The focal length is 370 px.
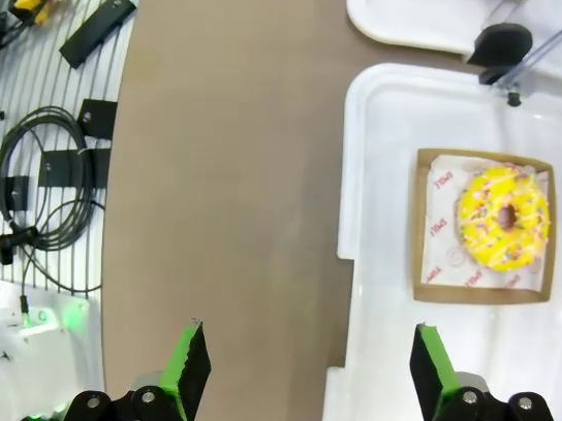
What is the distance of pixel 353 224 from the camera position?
0.320 meters

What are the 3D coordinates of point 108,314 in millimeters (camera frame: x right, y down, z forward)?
(-188, 111, 366)

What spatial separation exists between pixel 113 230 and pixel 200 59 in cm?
20.4

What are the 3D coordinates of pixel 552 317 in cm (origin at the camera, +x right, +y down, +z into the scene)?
(28.3, 10.9, 30.5)

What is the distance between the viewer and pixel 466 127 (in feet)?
1.070

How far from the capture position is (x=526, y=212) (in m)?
0.287

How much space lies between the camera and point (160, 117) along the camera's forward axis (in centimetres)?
37.1

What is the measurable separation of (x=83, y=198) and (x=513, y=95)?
1.894ft

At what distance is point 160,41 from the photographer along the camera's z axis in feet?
1.235

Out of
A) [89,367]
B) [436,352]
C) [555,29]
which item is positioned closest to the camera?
[436,352]

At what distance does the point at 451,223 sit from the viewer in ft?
1.069

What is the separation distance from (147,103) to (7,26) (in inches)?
21.17

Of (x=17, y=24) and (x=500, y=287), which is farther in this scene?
(x=17, y=24)

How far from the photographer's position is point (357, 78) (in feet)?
1.057

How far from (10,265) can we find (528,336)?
777 millimetres

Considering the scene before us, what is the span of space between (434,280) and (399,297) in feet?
0.123

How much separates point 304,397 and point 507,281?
0.233m

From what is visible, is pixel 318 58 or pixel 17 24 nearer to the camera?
pixel 318 58

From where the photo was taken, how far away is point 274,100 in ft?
1.171

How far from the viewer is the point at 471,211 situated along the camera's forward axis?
30.0cm

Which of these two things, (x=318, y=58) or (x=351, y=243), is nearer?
(x=351, y=243)

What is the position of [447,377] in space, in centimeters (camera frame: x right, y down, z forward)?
(5.0, 5.0, 9.6)

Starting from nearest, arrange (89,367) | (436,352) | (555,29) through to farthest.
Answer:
(436,352) < (555,29) < (89,367)
